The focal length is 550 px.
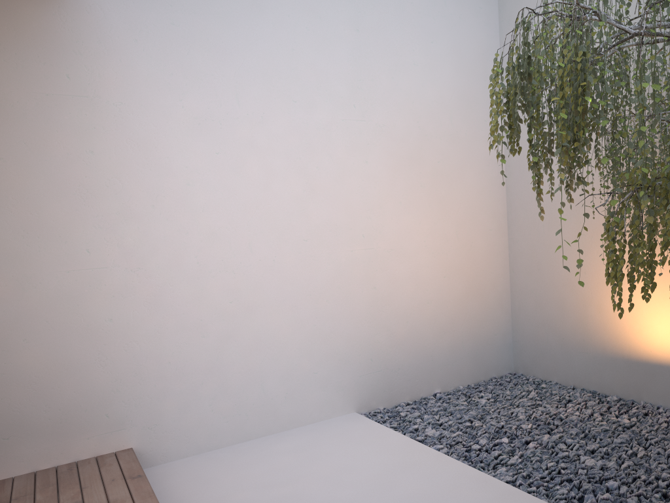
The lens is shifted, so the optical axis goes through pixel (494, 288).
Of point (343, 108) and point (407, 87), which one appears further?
point (407, 87)

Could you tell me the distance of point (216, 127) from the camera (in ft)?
10.5

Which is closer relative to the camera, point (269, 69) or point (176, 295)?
point (176, 295)

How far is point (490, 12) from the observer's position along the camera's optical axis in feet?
14.5

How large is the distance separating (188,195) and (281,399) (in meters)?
1.35

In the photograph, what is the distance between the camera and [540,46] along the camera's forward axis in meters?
2.28

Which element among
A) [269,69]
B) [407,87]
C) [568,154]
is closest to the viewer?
[568,154]

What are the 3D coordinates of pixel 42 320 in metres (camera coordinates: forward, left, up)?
(2.75, 2.23, -0.16)

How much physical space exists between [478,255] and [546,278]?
584 millimetres

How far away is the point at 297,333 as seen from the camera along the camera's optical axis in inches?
140

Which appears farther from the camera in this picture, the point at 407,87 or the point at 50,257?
the point at 407,87

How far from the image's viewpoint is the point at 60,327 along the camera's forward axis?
2.79m

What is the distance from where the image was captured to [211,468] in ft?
9.84

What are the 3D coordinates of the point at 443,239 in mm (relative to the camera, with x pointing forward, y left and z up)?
(4240, 366, 380)

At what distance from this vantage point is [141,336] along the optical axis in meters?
3.01

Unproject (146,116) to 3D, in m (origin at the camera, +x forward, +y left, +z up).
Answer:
(2.99, 1.88, 0.94)

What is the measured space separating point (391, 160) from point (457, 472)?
7.39ft

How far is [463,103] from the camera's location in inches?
169

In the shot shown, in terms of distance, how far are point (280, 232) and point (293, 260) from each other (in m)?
0.19

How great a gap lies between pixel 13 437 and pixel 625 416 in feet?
10.7

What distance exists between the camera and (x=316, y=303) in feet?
11.9

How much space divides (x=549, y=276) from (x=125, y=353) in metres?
2.81

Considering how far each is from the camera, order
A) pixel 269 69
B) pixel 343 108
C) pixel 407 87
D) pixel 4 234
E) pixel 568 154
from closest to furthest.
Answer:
pixel 568 154 → pixel 4 234 → pixel 269 69 → pixel 343 108 → pixel 407 87
